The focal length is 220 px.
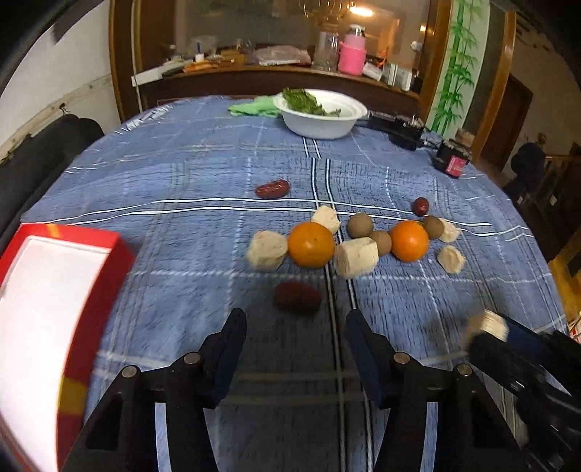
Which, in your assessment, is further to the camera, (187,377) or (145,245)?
(145,245)

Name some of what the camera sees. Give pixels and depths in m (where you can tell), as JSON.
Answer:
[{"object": "red box", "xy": [50, 309]}, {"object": "dark red date", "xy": [297, 297], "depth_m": 0.136}]

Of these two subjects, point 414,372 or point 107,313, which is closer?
point 414,372

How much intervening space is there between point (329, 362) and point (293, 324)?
0.107 ft

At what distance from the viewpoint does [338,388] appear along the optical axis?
0.364ft

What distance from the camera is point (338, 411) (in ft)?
0.335

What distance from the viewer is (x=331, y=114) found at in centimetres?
31.8

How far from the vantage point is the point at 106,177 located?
0.665ft

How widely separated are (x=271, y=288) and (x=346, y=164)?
163 mm

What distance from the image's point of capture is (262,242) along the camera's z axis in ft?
0.496

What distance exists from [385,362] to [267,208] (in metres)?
0.161

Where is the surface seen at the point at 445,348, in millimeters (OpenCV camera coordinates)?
(112, 66, 125)

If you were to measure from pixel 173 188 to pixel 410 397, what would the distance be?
0.847 feet

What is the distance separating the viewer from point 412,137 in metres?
0.312

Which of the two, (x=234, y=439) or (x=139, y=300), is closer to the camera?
(x=234, y=439)

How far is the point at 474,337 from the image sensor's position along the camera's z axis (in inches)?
5.08

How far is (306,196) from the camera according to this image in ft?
0.703

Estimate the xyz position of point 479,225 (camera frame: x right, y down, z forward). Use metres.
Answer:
(0.245, -0.043, 0.213)
